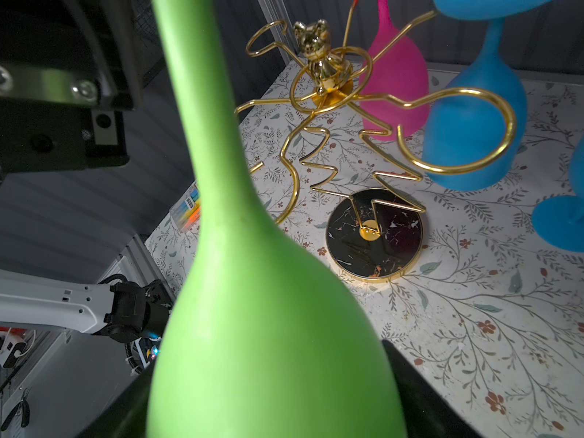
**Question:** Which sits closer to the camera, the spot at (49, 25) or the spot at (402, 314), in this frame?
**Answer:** The spot at (49, 25)

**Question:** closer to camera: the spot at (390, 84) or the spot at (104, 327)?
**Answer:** The spot at (390, 84)

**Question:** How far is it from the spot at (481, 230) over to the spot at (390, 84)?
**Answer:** Around 25 centimeters

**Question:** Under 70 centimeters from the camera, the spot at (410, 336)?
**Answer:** Yes

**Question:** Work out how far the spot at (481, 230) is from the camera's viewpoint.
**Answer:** Around 37 centimeters

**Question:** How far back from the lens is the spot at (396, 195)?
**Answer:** Around 43 centimeters

